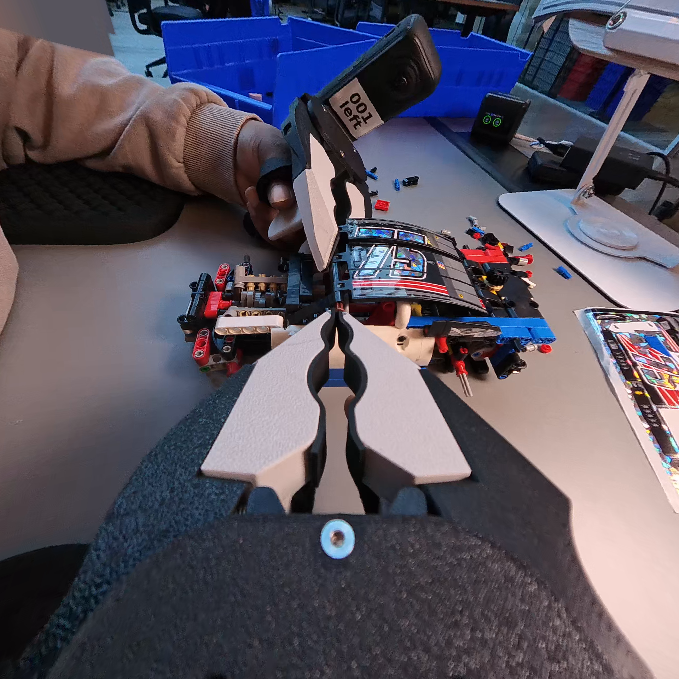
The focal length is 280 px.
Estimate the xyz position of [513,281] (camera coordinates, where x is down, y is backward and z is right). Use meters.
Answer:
(-0.042, -0.205, 0.125)

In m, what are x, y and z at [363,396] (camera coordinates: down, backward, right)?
(0.017, -0.084, 0.007)

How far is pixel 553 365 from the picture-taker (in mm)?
223

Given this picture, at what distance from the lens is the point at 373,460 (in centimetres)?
6.9

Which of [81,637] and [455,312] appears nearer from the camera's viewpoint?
[81,637]

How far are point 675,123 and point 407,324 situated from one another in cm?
544.6

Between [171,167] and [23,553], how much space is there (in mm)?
298

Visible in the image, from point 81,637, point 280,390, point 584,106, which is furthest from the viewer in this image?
point 584,106

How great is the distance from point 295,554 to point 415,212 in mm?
369

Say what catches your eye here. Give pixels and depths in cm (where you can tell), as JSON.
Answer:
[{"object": "black curved roof panel", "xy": [404, 264], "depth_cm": 16.9}, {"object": "small red pin", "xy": [340, 305]}, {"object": "minifigure", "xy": [494, 281], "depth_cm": 19.6}, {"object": "shiny sticker sheet", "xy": [643, 367], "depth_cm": 21.7}, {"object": "grey table", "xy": [110, 367], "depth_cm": 19.1}, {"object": "half-built lego car", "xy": [257, 294], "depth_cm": 19.6}]

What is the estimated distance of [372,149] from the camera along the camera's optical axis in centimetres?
45.7

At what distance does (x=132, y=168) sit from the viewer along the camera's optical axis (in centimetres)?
28.8

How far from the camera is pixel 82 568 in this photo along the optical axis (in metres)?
0.12

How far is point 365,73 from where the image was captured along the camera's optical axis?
20.7 cm

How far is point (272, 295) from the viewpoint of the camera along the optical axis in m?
0.19

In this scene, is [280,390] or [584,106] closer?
[280,390]

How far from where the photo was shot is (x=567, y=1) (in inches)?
11.36

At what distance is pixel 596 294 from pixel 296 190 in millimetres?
302
